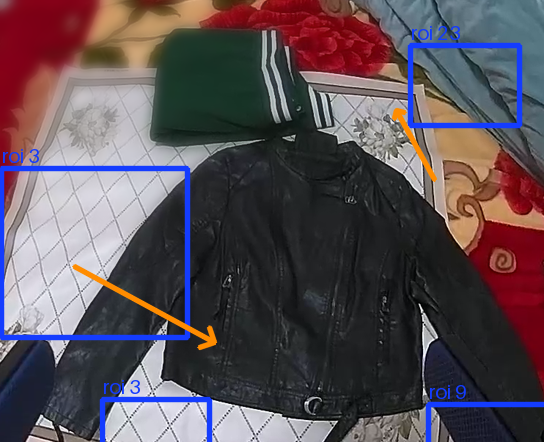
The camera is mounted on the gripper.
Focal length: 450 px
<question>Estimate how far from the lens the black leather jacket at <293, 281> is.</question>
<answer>Approx. 0.709 m</answer>
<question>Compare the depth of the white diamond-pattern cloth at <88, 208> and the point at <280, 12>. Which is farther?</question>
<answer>The point at <280, 12></answer>
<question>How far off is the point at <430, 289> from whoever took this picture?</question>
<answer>Approx. 0.696 m</answer>
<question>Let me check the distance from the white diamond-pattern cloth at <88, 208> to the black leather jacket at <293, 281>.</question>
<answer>Approx. 0.393 m</answer>
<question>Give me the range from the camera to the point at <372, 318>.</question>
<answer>Approx. 0.682 m</answer>
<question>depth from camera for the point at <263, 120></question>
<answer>Approx. 0.806 m</answer>
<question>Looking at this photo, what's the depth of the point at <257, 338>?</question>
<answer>Approx. 0.664 m</answer>
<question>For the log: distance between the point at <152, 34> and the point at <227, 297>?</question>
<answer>Approx. 0.688 m</answer>
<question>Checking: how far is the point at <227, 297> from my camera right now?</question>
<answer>Approx. 0.699 m</answer>
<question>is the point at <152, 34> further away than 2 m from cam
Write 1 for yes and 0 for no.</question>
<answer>0</answer>
